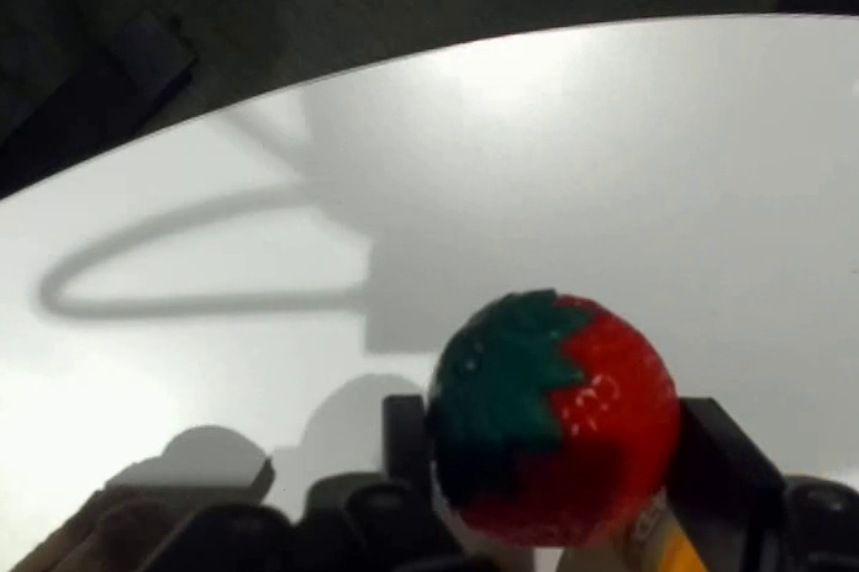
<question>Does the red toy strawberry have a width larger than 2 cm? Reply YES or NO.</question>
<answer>YES</answer>
